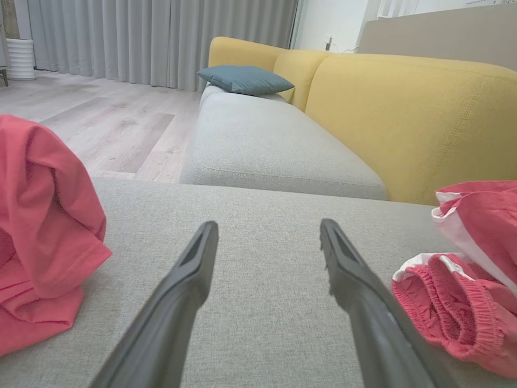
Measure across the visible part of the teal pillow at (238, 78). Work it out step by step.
True size ≈ 64.5 cm
Edges: (199, 72), (294, 88)
Size in the image = sqrt((294 - 199)^2 + (88 - 72)^2) = 96 px
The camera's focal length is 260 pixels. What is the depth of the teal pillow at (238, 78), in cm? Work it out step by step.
Distance from the camera = focal length * true size / size in the image = 260 * 64.5 / 96 = 174.7 cm
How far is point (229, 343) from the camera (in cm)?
21.3
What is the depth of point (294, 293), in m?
0.27
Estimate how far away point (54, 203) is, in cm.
19.4
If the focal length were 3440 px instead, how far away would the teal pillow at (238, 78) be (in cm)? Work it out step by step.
Distance from the camera = focal length * true size / size in the image = 3440 * 64.5 / 96 = 2311.2 cm
